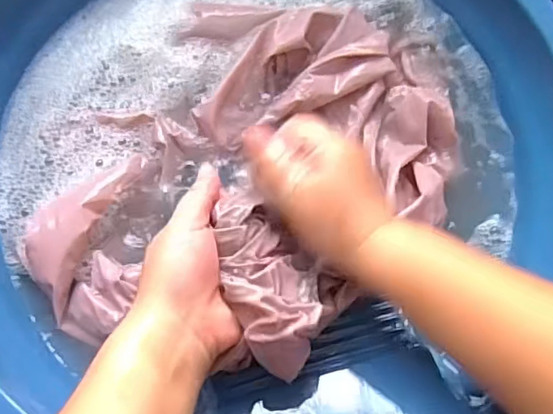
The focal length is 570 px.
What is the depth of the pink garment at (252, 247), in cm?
41.0
